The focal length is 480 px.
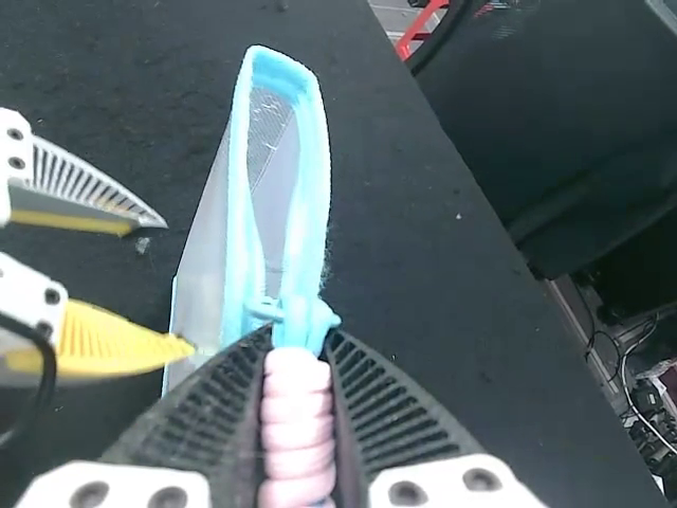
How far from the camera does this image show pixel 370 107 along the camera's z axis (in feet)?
1.634

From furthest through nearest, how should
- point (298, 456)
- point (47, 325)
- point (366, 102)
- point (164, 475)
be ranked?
point (366, 102) > point (47, 325) > point (298, 456) > point (164, 475)

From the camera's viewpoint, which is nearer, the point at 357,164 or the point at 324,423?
the point at 324,423

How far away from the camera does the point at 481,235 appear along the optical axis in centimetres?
48.3

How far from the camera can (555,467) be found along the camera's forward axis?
400 mm

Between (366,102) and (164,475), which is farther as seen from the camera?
(366,102)

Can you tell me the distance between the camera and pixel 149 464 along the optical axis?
0.078m

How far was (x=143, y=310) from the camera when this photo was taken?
0.322 meters

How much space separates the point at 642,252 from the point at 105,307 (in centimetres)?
107.9

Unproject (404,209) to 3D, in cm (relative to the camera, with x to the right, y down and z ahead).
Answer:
(6.8, -3.7, 45.6)

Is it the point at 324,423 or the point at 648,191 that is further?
the point at 648,191

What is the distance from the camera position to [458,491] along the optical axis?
0.247 ft

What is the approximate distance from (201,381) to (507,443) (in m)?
0.361

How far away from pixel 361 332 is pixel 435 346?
2.72 inches

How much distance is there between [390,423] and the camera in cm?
9.2

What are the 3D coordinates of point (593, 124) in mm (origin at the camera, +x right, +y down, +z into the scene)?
(328, -155, 606)

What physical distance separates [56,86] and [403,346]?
1.105ft

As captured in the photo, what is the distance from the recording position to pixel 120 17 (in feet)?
1.370

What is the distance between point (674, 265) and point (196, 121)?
1.007m

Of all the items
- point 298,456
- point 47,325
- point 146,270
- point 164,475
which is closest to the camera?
point 164,475

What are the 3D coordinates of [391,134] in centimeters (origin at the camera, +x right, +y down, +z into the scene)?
(6.1, -11.6, 49.4)

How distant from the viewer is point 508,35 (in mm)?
655

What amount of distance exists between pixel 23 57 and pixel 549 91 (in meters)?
0.588
